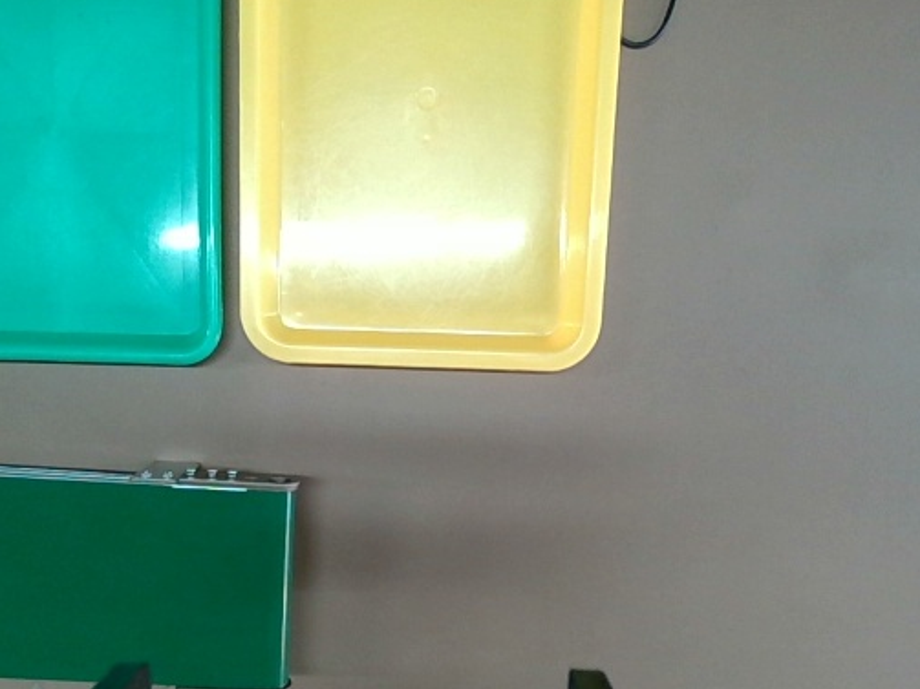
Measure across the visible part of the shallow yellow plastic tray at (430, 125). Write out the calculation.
Real span ≈ 26.3 cm
Edges: (242, 179), (609, 179)
Apparent span = 609 - 242 = 367 px
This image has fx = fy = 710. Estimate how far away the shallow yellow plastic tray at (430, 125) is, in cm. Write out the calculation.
Depth = focal length * real span / apparent span = 710 * 26.3 / 367 = 50.9 cm
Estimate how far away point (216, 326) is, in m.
0.520
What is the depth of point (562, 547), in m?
0.572
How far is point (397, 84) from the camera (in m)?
0.516
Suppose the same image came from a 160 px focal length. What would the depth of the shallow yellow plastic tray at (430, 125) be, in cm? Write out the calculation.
Depth = focal length * real span / apparent span = 160 * 26.3 / 367 = 11.5 cm
